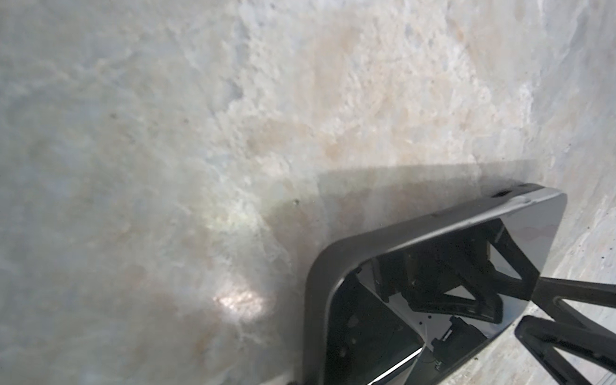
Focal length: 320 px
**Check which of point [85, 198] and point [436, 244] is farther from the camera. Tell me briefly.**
Of point [85, 198] and point [436, 244], the camera is farther from point [436, 244].

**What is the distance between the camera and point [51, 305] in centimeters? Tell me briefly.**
The depth of point [51, 305] is 6.8 cm.

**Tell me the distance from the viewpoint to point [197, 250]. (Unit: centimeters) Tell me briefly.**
Relative to the camera, point [197, 250] sits at a depth of 8.0 cm.

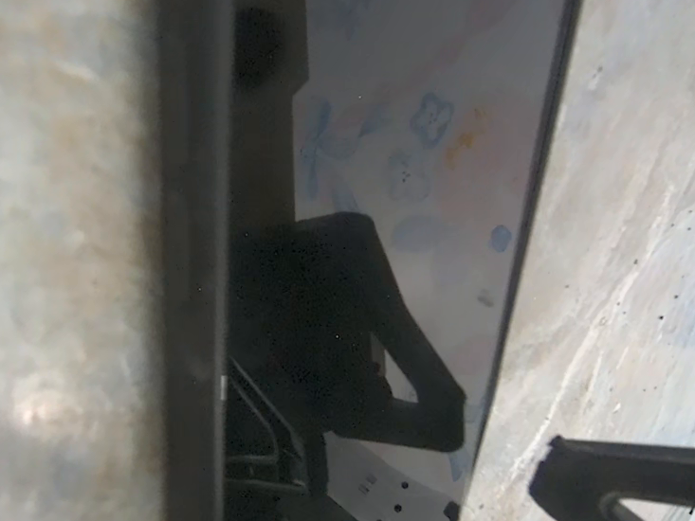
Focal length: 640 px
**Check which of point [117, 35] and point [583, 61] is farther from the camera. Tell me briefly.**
Of point [117, 35] and point [583, 61], the camera is farther from point [583, 61].

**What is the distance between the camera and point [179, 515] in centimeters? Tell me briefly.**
The depth of point [179, 515] is 8.2 cm.

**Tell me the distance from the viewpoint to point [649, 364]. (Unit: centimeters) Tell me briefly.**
Relative to the camera, point [649, 364] sits at a depth of 30.9 cm.

